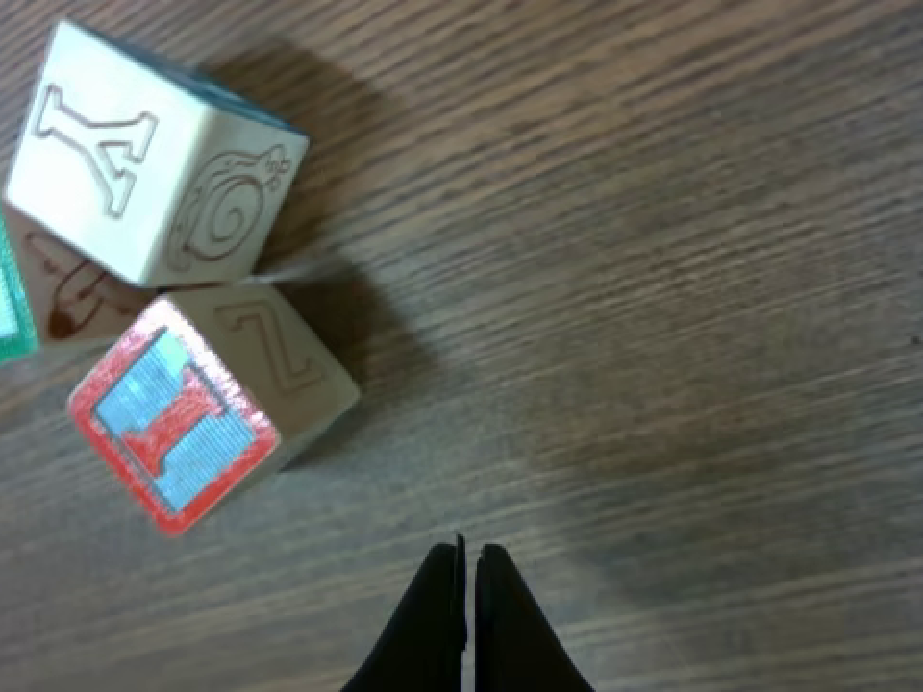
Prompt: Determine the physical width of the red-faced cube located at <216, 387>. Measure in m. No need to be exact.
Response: Roughly 0.04 metres.

